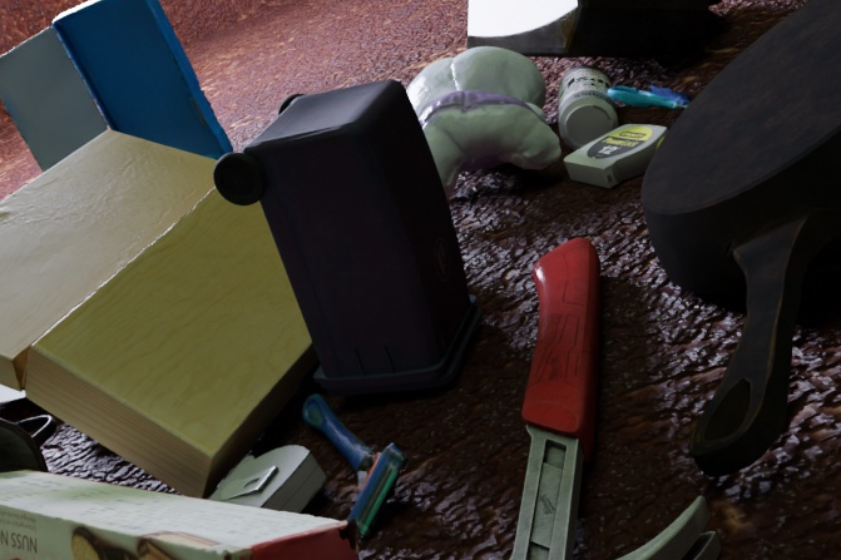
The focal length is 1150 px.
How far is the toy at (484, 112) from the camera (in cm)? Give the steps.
Endpoints: (487, 46), (521, 168)
Physical size ≈ 10.2 cm
Apparent size = √((521 − 487)² + (168 − 46)²) = 127 px
Depth = focal length × physical size / apparent size = 1150 × 10.2 / 127 = 92.4 cm
